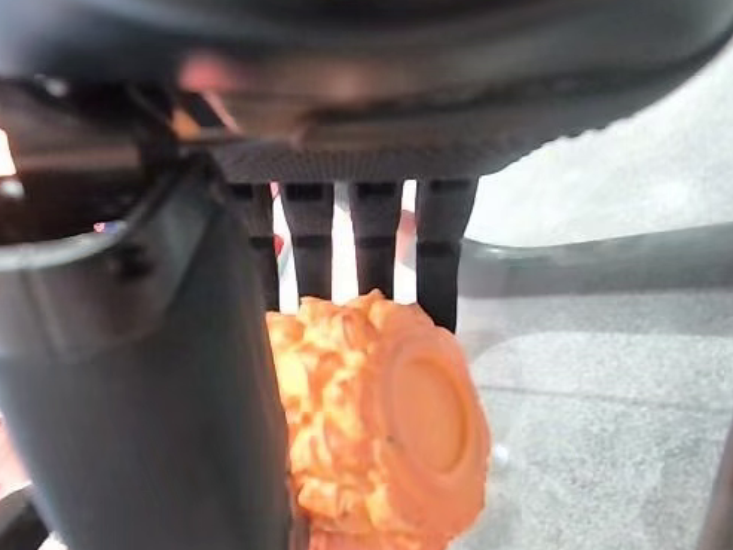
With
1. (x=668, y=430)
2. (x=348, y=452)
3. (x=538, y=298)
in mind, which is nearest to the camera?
(x=348, y=452)

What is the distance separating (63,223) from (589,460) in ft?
1.989

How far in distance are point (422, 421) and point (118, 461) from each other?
0.082 meters

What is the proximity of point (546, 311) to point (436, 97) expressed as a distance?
680 millimetres

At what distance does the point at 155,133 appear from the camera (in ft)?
0.170

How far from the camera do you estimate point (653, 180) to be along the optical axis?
637 mm

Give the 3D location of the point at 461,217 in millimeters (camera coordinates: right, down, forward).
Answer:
(26, -15, 130)

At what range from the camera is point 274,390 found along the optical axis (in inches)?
2.70

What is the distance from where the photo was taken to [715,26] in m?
0.053

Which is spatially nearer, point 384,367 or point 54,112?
point 54,112

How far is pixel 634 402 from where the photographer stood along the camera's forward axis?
0.528m

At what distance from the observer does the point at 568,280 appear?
0.670 metres

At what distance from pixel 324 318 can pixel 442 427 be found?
43 mm

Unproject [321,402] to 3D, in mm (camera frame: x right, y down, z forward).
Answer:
(-12, 32, 111)

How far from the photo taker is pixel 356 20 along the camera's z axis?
1.86 inches

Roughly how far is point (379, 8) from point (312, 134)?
0.020m

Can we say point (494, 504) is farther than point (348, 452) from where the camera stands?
Yes

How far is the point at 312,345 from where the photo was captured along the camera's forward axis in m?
0.118

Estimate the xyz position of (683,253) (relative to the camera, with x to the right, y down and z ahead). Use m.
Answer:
(0.362, -0.022, 0.555)

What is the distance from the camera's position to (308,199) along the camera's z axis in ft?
0.398

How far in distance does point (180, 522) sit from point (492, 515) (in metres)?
0.625

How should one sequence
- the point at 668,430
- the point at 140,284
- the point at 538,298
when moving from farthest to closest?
1. the point at 538,298
2. the point at 668,430
3. the point at 140,284

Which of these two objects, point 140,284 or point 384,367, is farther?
point 384,367
